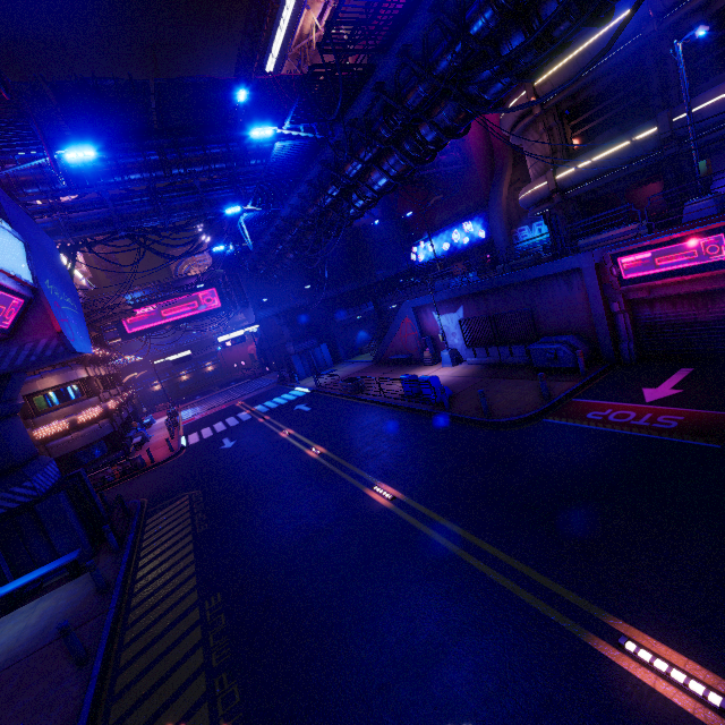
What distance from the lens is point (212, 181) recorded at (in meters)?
23.9

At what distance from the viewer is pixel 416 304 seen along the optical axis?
81.7 ft

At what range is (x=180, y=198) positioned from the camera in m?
22.5

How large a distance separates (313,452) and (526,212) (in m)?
29.3

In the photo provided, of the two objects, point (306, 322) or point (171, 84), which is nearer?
point (171, 84)

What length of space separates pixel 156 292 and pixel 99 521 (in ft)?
132

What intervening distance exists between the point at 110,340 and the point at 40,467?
3974cm

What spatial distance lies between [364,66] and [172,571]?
54.4ft

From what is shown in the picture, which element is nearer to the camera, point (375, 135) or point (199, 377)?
point (375, 135)

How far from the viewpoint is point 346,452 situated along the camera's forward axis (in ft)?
51.5

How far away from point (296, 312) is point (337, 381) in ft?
35.9

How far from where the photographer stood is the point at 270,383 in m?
44.5

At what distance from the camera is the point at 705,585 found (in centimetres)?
573

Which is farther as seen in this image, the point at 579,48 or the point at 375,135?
the point at 579,48

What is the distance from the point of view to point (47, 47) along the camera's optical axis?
6969 centimetres

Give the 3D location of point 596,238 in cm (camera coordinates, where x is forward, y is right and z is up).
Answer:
(1445, 932, 494)

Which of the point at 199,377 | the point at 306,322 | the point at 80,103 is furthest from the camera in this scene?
the point at 199,377

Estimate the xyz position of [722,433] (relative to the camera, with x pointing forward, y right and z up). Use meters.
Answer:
(8.99, 8.92, -1.76)

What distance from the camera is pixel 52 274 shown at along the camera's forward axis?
14.9 meters

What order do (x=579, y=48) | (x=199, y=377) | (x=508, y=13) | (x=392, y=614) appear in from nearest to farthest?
(x=392, y=614) < (x=508, y=13) < (x=579, y=48) < (x=199, y=377)

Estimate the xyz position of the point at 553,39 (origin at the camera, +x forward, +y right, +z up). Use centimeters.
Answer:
(925, 487, 825)

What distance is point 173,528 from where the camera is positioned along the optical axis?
14094 mm

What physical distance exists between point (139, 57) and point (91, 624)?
109983mm
